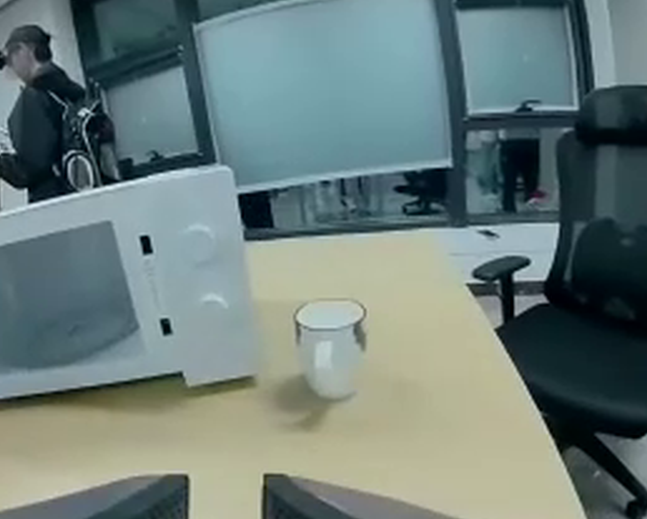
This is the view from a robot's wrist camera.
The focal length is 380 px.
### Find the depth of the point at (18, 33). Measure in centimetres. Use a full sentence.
Measured from the camera, the point at (18, 33) is 119.9 centimetres away.

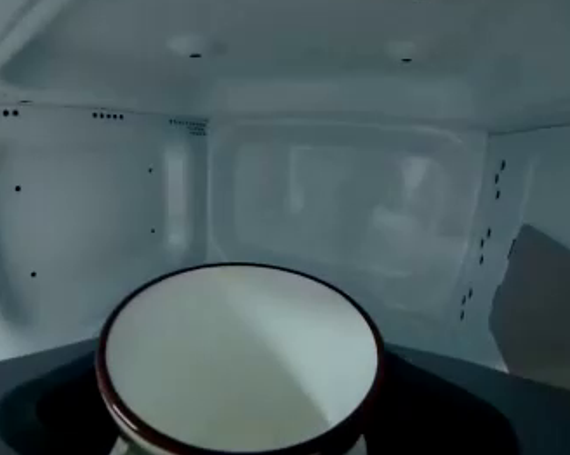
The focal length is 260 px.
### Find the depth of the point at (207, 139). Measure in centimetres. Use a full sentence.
Measured from the camera, the point at (207, 139) is 27.8 centimetres away.

